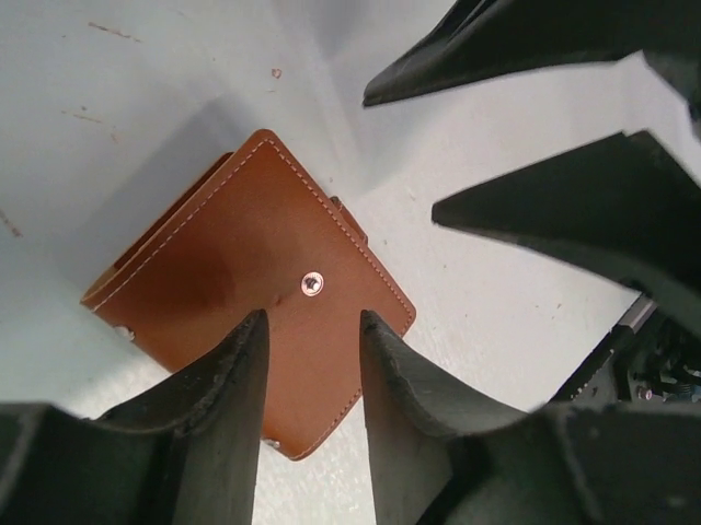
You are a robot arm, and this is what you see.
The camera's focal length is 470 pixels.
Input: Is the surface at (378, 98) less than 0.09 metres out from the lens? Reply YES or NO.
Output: NO
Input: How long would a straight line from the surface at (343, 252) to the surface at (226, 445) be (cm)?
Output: ~11 centimetres
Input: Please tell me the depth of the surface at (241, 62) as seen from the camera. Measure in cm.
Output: ~17 centimetres
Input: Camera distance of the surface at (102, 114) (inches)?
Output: ~6 inches
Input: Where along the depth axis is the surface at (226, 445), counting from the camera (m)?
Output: ~0.08 metres
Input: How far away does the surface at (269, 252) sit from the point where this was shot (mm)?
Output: ~160 millimetres
